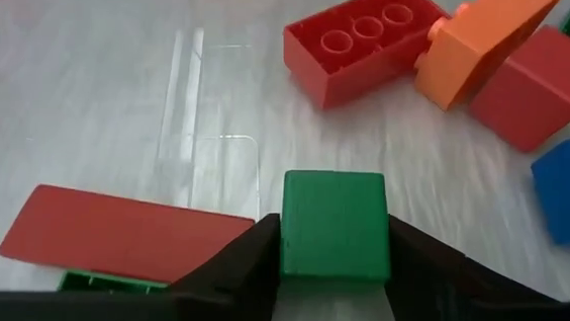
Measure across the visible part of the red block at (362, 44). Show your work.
Actual span ≈ 6.7 cm
Opposite edges: (293, 73), (443, 11)
Span in pixels = √((443 - 293)² + (73 - 11)²) = 162 px
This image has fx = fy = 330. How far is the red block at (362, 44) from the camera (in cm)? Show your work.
Distance from the camera = focal length × actual span / span in pixels = 330 × 6.7 / 162 = 13.6 cm
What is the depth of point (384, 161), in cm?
13.2
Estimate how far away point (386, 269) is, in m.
0.085
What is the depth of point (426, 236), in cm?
8.5
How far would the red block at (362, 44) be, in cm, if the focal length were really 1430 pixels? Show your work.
Distance from the camera = focal length × actual span / span in pixels = 1430 × 6.7 / 162 = 59.1 cm
